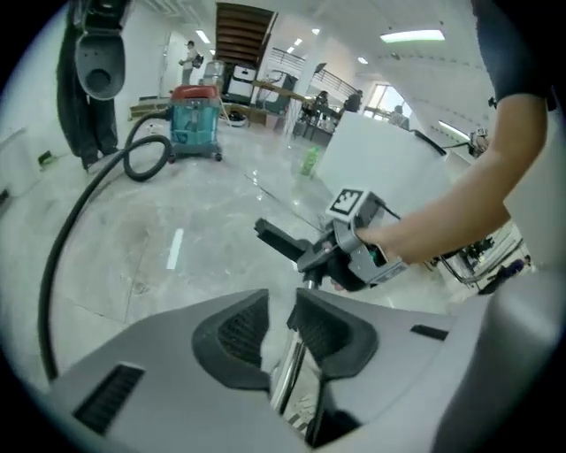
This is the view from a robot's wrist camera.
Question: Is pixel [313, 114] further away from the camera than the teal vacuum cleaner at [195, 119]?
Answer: yes

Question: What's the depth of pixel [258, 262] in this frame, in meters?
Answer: 0.403 meters

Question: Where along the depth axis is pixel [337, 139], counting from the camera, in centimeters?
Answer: 91.8 centimeters

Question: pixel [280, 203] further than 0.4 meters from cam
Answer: yes

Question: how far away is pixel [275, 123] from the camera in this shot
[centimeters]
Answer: 253.5 centimeters

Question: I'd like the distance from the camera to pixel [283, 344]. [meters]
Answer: 0.263 meters

